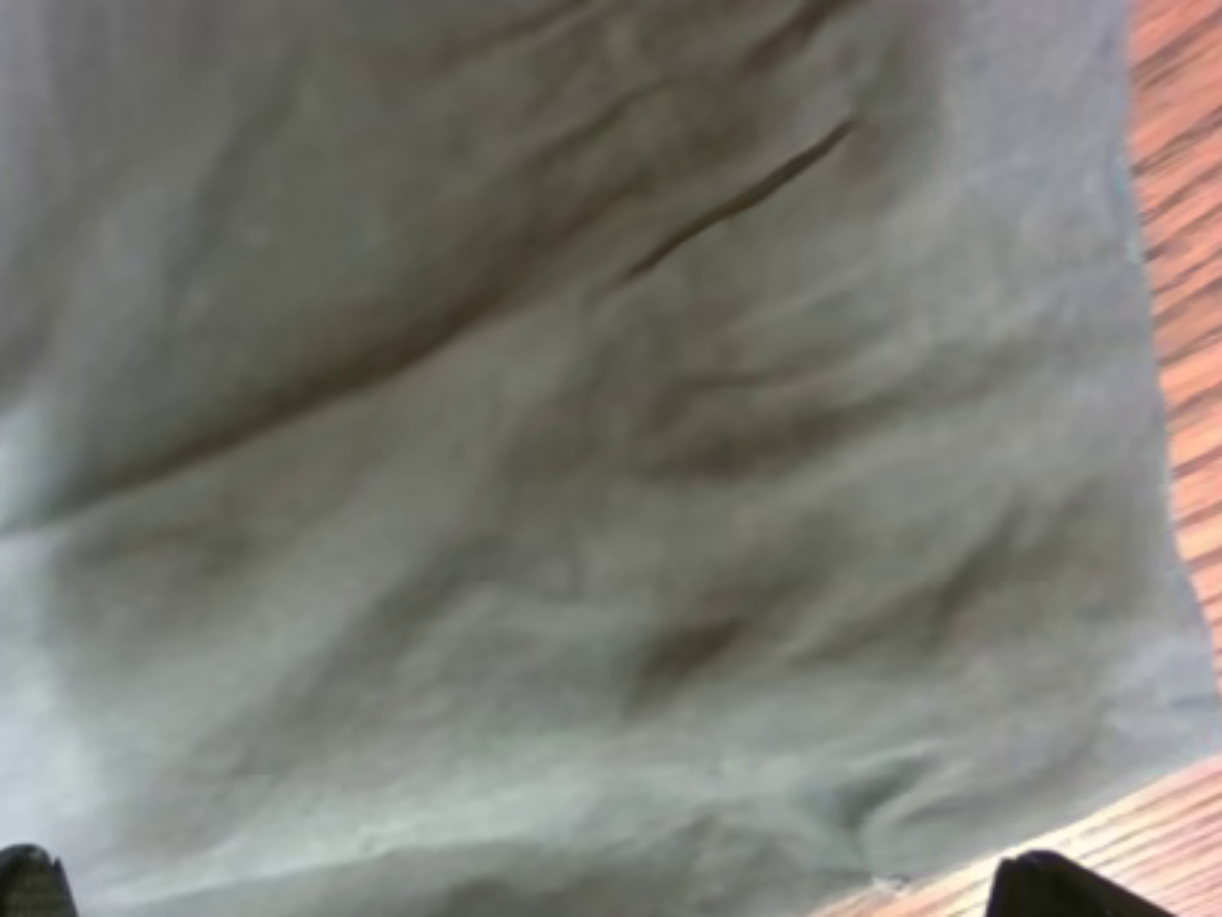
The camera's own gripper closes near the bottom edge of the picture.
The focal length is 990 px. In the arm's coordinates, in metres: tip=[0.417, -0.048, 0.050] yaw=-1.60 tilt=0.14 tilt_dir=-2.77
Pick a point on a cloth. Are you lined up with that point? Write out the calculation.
Cloth: pixel (370, 452)
Going straight down, the gripper lands at: (507, 574)
Gap right in the picture ≈ -0.018 m
Gap up in the picture ≈ 0.020 m
Picture right, in the arm's axes = (cos(yaw), sin(yaw)) = (cos(-1.60), sin(-1.60)) = (-0.029, -1.000)
Picture up, in the arm's axes = (-sin(yaw), cos(yaw)) = (1.000, -0.029)
Move = gap right · picture right + gap up · picture up = -0.018 · (-0.029, -1.000) + 0.020 · (1.000, -0.029) = (0.021, 0.017) m
Target = tip + move = (0.417, -0.048) + (0.021, 0.017) = (0.438, -0.031) m
Distance to move = √(0.021² + 0.017²) = 0.027 m
Lined up (within 0.02 m)? 0.027 ≥ 0.02, so no
